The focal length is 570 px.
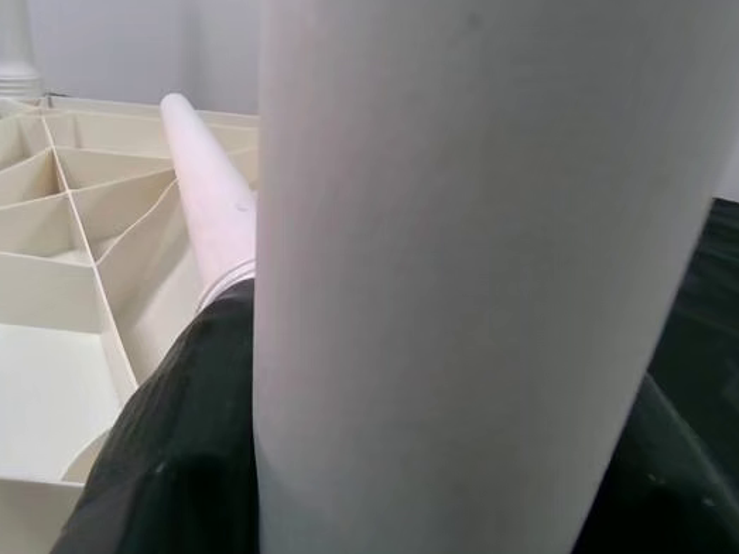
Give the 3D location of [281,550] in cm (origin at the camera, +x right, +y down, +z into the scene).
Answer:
(-0.9, 2.9, 6.1)

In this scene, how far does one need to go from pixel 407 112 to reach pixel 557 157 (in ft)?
0.04

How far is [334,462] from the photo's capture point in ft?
0.17

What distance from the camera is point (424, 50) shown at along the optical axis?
0.04 metres

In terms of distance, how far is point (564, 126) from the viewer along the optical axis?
46mm

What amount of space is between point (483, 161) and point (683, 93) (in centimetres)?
1.7

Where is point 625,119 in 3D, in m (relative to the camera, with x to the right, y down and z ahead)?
(0.020, -0.013, 0.046)

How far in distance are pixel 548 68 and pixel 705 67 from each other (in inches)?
0.54

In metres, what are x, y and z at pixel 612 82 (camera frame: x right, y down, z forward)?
(0.019, -0.015, 0.045)

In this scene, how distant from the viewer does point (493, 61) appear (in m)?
0.04

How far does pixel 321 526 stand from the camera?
57 mm

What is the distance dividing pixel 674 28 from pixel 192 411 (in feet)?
0.18

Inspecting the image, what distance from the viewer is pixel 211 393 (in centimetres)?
6.1

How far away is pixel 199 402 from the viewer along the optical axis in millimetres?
60

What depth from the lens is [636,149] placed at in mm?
48

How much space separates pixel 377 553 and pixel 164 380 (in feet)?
0.09

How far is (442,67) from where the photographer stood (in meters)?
0.04
